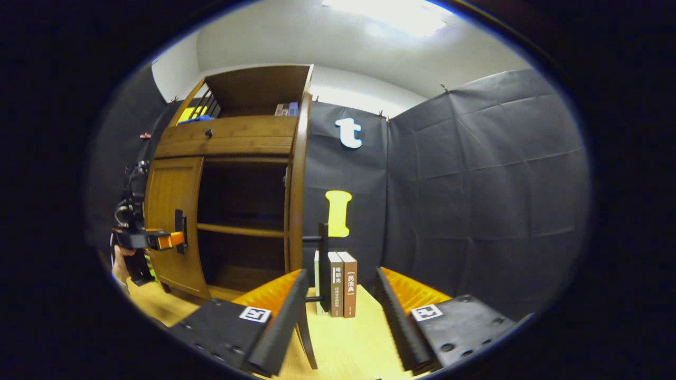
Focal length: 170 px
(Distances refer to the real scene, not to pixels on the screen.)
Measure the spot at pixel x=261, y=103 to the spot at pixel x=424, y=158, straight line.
The straight-line distance between the spot at pixel x=261, y=103 and the spot at pixel x=424, y=158 is 1060 millimetres.
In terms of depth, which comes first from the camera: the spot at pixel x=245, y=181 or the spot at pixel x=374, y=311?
In the comparison between the spot at pixel x=245, y=181 and the spot at pixel x=374, y=311, the closer to the camera is the spot at pixel x=374, y=311.
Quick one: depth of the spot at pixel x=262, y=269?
In camera coordinates, the spot at pixel x=262, y=269 has a depth of 687 millimetres.
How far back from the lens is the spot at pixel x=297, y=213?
The camera is separated from the spot at pixel x=297, y=213 by 149 millimetres.
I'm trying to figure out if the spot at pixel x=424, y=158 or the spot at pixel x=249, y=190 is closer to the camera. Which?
Looking at the spot at pixel x=424, y=158 and the spot at pixel x=249, y=190, the camera sits closer to the spot at pixel x=249, y=190.
